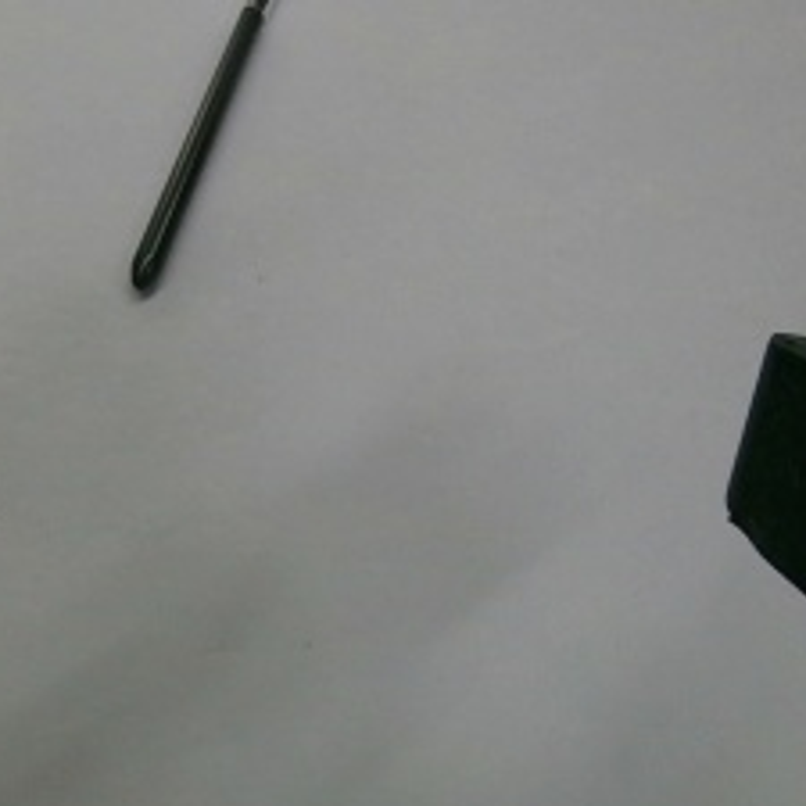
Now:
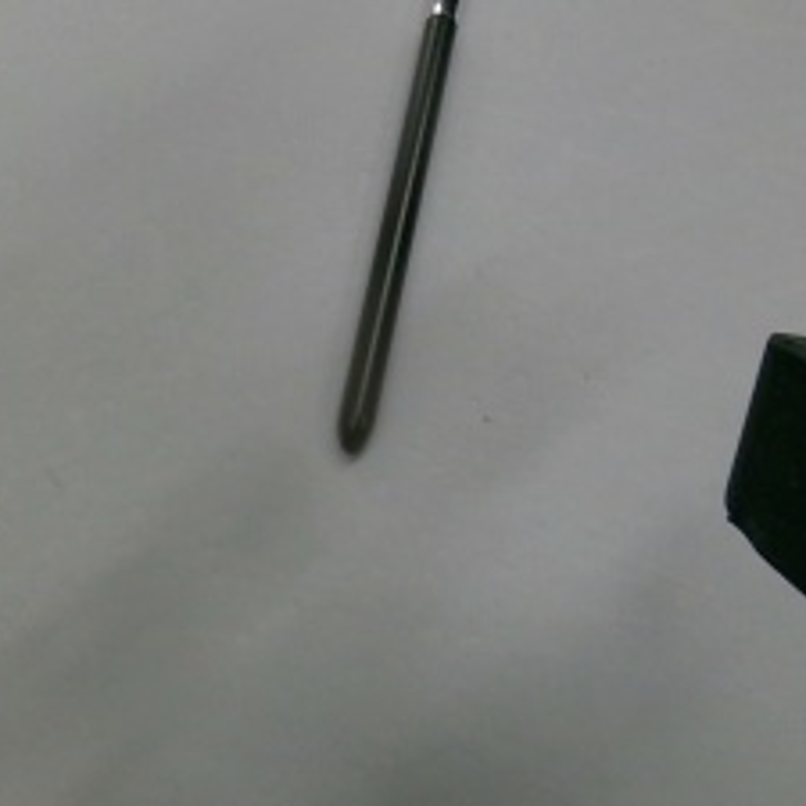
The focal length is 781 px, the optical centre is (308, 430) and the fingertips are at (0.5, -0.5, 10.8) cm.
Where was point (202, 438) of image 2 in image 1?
[11, 271]
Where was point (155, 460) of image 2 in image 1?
out of view
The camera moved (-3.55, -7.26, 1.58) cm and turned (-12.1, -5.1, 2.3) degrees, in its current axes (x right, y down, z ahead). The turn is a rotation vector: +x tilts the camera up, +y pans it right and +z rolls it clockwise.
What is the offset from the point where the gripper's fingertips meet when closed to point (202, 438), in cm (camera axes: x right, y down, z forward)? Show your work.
Same point in image 1: (11, 271)
Lens distortion: small
With the camera's turn undone = (11, 271) rotated by (12.1, 5.1, -2.3) degrees = (62, 108)
Disparity in y = 108 - 438 = -330 px
Pixels from centre = 108 - 430 = -322 px
Depth = (focal length * move down - pixels from centre * move ahead) / disparity = (781 * (-7.26) - (-322) * 1.58) / (-330) = (-5670.06 - (-508.76)) / (-330) = -5161.3 / (-330) = 15.6 cm
Right of the camera = (x - centre x) * depth / focal length = (202 - 308) * 15.6 / 781 = -2.1 cm
Down from the camera = (y - centre y) * depth / focal length = (438 - 430) * 15.6 / 781 = 0.2 cm
From the fingertips = (right, down, depth) - fingertips = (-2.1, 0.2, 15.6) - (0.5, -0.5, 10.8) = (-2.6, 0.7, 4.8) cm
Between the fingers? no
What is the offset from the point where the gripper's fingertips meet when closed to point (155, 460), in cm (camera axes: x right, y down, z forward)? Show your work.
Same point in image 1: out of view, so can't triangulate
Estimated depth ≈ 15.4 cm
Right of the camera = (x - centre x) * depth / focal length = (155 - 308) * 15.4 / 781 = -3.0 cm
Down from the camera = (y - centre y) * depth / focal length = (460 - 430) * 15.4 / 781 = 0.6 cm
From the fingertips = (right, down, depth) - fingertips = (-3.0, 0.6, 15.4) - (0.5, -0.5, 10.8) = (-3.5, 1.1, 4.6) cm
Between the fingers? no
